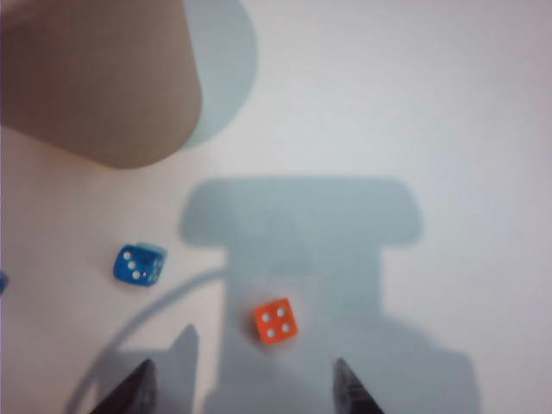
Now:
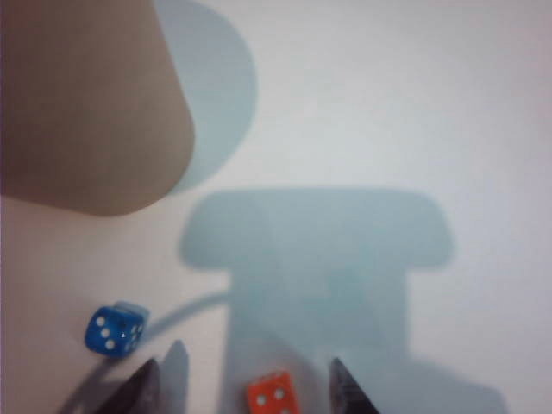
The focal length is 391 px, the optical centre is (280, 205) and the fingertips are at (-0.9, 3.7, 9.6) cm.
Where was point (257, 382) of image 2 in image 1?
[262, 304]
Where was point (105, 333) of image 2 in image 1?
[131, 265]
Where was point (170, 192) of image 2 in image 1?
[179, 149]
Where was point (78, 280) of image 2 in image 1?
[102, 223]
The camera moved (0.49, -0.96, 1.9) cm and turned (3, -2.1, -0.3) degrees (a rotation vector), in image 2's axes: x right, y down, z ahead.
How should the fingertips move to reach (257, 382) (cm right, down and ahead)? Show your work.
Match in image 1: (262, 304)
Lens distortion: small
With the camera's turn undone = (262, 304) rotated by (-3, 2.1, 0.3) degrees = (276, 326)
Parallax in y = 326 − 382 = -56 px
Pixels from centre = 326 − 205 = 121 px
Depth = (focal length × move down − pixels from centre × move ahead) ÷ parallax = (391 × (-0.96) − 121 × 1.9) ÷ (-56) = (-375.36 − 229.9) ÷ (-56) = -605.26 ÷ (-56) = 10.8 cm
Right of the camera = (x − centre x) × depth ÷ focal length = (257 − 280) × 10.8 ÷ 391 = -0.6 cm
Down from the camera = (y − centre y) × depth ÷ focal length = (382 − 205) × 10.8 ÷ 391 = 4.9 cm
Offset = (right, down, depth) − fingertips = (-0.6, 4.9, 10.8) − (-0.9, 3.7, 9.6) = (0.3, 1.2, 1.2) cm
Would the fingertips close on that exact spot? maybe
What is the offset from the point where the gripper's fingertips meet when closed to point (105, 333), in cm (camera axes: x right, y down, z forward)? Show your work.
Match in image 1: (131, 265)
Lens distortion: small
With the camera's turn undone = (131, 265) rotated by (-3, 2.1, 0.3) degrees = (146, 284)
Parallax in y = 284 − 333 = -49 px
Pixels from centre = 284 − 205 = 79 px
Depth = (focal length × move down − pixels from centre × move ahead) ÷ parallax = (391 × (-0.96) − 79 × 1.9) ÷ (-49) = (-375.36 − 150.1) ÷ (-49) = -525.46 ÷ (-49) = 10.7 cm
Right of the camera = (x − centre x) × depth ÷ focal length = (105 − 280) × 10.7 ÷ 391 = -4.8 cm
Down from the camera = (y − centre y) × depth ÷ focal length = (333 − 205) × 10.7 ÷ 391 = 3.5 cm
Offset = (right, down, depth) − fingertips = (-4.8, 3.5, 10.7) − (-0.9, 3.7, 9.6) = (-3.9, -0.2, 1.1) cm
Would the fingertips close on that exact spot? maybe
